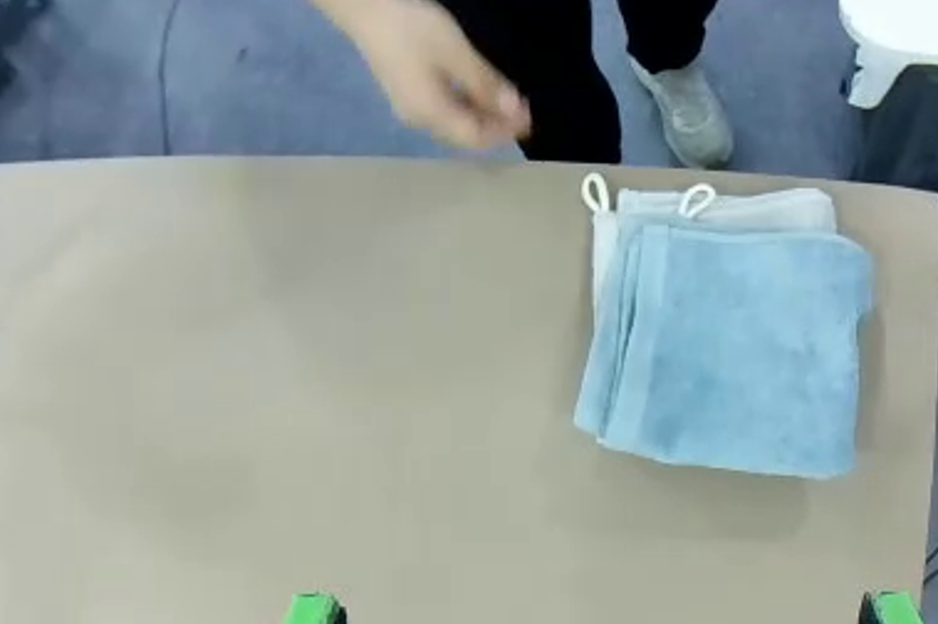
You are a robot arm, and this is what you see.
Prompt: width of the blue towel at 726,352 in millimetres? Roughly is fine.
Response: 179 mm.

